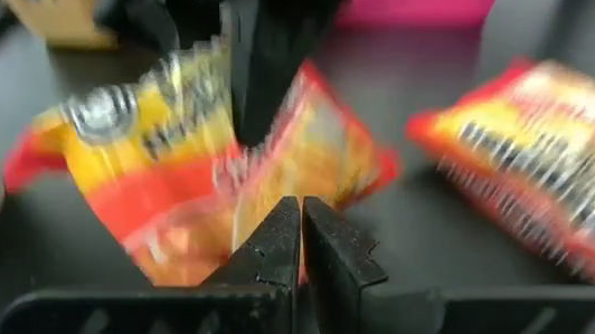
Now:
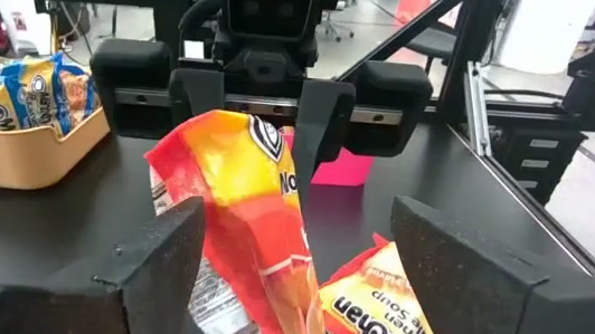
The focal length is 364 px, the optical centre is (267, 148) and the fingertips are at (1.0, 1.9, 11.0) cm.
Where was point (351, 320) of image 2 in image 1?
[487, 147]
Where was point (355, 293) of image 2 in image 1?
[493, 120]
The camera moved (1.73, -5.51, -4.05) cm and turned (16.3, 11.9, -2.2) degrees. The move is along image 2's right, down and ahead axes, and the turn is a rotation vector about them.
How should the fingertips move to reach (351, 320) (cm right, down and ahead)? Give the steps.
Match in image 1: (487, 147)
Lens distortion: small
With the camera's turn undone = (487, 147) rotated by (-16.3, -11.9, 2.2) degrees = (398, 255)
Shift in y = 255 - 320 = -65 px
Pixels from centre = 255 - 148 = 107 px
Depth = (focal length * move down - pixels from centre * move ahead) / shift = (364 * (-5.51) - 107 * (-4.05)) / (-65) = (-2005.64 - (-433.35)) / (-65) = -1572.29 / (-65) = 24.2 cm
Right of the camera = (x - centre x) * depth / focal length = (351 - 267) * 24.2 / 364 = 5.6 cm
Down from the camera = (y - centre y) * depth / focal length = (320 - 148) * 24.2 / 364 = 11.4 cm
Offset = (right, down, depth) - fingertips = (5.6, 11.4, 24.2) - (1.0, 1.9, 11.0) = (4.6, 9.5, 13.2) cm
Would closing now pinch that exact spot? no
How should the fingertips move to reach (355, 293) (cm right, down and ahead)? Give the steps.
Match in image 1: (493, 120)
Lens distortion: small
With the camera's turn undone = (493, 120) rotated by (-16.3, -11.9, 2.2) degrees = (401, 229)
Shift in y = 229 - 293 = -64 px
Pixels from centre = 229 - 148 = 81 px
Depth = (focal length * move down - pixels from centre * move ahead) / shift = (364 * (-5.51) - 81 * (-4.05)) / (-64) = (-2005.64 - (-328.05)) / (-64) = -1677.59 / (-64) = 26.2 cm
Right of the camera = (x - centre x) * depth / focal length = (355 - 267) * 26.2 / 364 = 6.3 cm
Down from the camera = (y - centre y) * depth / focal length = (293 - 148) * 26.2 / 364 = 10.4 cm
Offset = (right, down, depth) - fingertips = (6.3, 10.4, 26.2) - (1.0, 1.9, 11.0) = (5.3, 8.5, 15.2) cm
Would closing now pinch that exact spot? no
